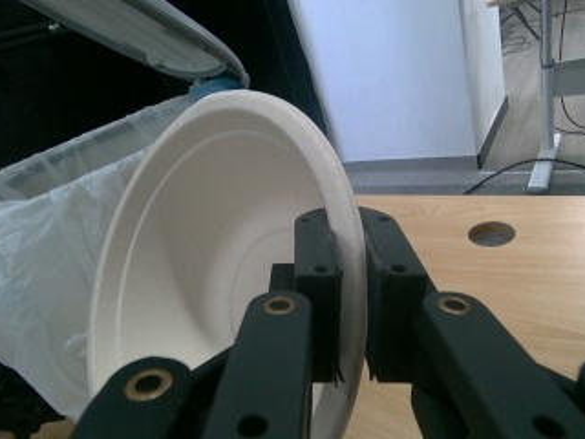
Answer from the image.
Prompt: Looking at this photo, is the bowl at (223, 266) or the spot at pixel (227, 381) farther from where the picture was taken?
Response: the bowl at (223, 266)

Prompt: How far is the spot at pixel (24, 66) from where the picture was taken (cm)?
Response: approximately 116.2 centimetres

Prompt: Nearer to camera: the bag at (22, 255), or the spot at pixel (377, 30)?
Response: the bag at (22, 255)

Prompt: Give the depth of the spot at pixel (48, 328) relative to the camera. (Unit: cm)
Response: approximately 21.9 centimetres

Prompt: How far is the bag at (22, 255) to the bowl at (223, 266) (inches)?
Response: approximately 4.3 inches

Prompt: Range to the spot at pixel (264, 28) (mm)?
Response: approximately 1479 millimetres

